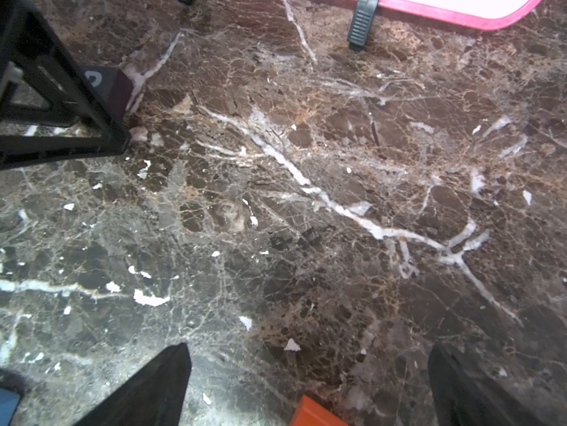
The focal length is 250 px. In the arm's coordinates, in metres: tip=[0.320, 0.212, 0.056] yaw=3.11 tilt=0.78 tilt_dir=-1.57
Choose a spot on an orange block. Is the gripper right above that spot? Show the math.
Orange block: pixel (313, 420)
Going straight down, the gripper lands at: (309, 341)
Gap right in the image ≈ 0.003 m
Gap up in the image ≈ -0.030 m
Image right, in the arm's axes = (cos(yaw), sin(yaw)) = (cos(3.11), sin(3.11)) = (-1.000, 0.032)
Image up, in the arm's axes = (-sin(yaw), cos(yaw)) = (-0.032, -1.000)
Move = gap right × image right + gap up × image up = 0.003 × (-1.000, 0.032) + (-0.030) × (-0.032, -1.000) = (-0.002, 0.030) m
Target = tip + move = (0.320, 0.212) + (-0.002, 0.030) = (0.318, 0.242) m
Length of the move = √((-0.002)² + 0.030²) = 0.030 m
Lined up (within 0.02 m)? 0.030 ≥ 0.02, so no
